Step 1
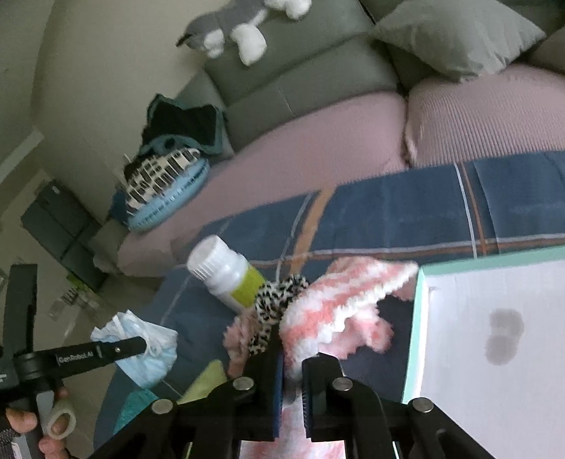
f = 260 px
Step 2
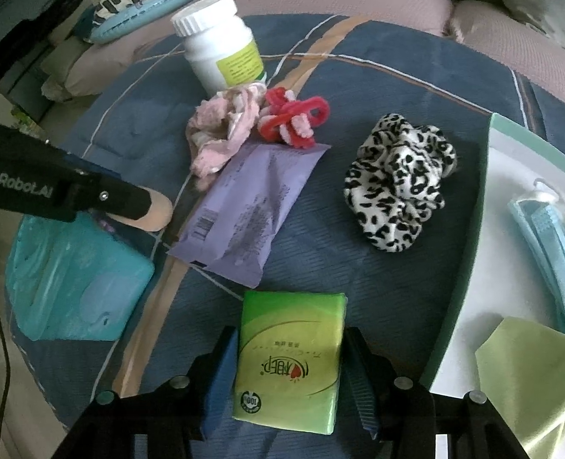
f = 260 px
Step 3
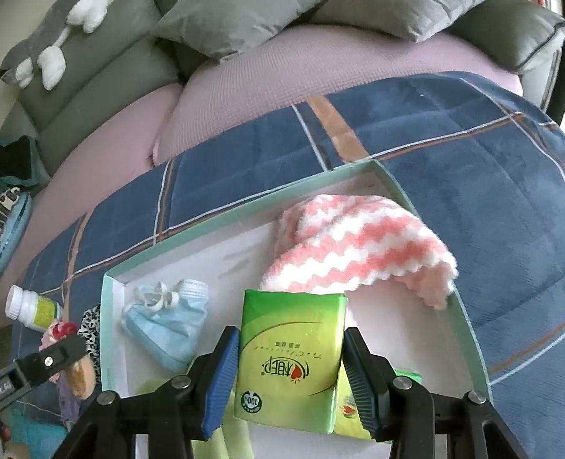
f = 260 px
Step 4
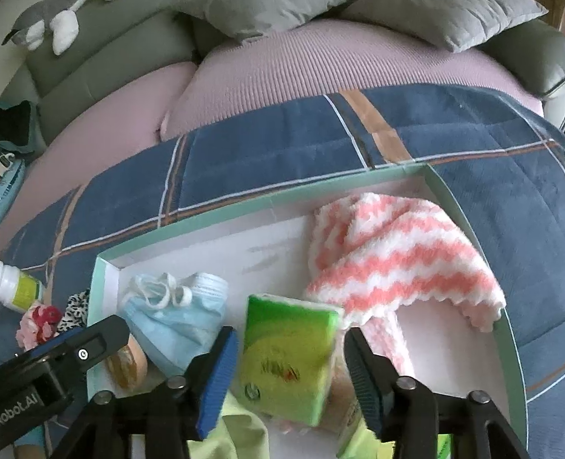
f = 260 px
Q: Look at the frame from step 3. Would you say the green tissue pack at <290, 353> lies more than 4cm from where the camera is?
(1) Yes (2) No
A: 1
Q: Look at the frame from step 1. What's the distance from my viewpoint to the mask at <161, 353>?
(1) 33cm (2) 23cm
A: 2
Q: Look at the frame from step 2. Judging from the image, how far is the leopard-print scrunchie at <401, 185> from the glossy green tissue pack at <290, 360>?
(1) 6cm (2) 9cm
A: 2
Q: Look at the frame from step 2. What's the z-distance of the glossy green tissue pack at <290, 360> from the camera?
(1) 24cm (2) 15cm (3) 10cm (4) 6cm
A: 3
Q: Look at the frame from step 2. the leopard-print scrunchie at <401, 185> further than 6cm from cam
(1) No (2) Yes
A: 2
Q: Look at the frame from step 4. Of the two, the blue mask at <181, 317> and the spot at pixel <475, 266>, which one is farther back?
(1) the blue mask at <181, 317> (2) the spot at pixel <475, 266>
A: 1
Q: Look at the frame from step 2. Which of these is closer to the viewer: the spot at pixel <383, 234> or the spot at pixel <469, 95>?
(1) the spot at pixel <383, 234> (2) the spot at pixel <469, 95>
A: 1
